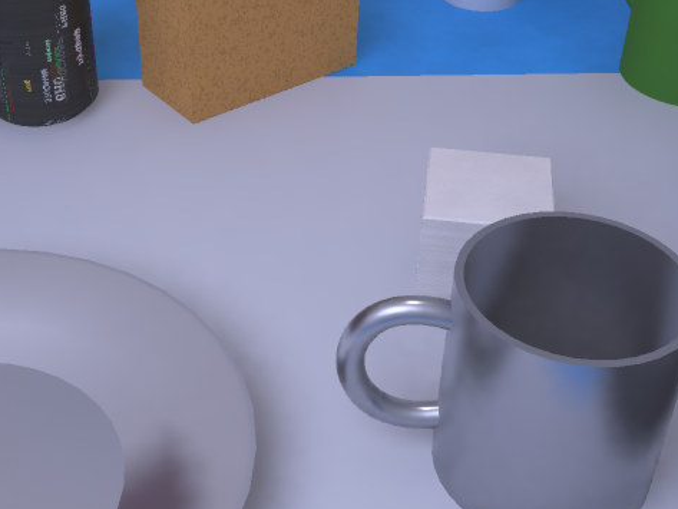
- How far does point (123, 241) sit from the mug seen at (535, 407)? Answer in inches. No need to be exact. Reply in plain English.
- That's roughly 9 inches.
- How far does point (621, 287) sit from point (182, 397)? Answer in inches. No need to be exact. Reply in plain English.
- That's roughly 6 inches.
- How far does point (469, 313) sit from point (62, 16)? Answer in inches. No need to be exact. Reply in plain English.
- That's roughly 12 inches.
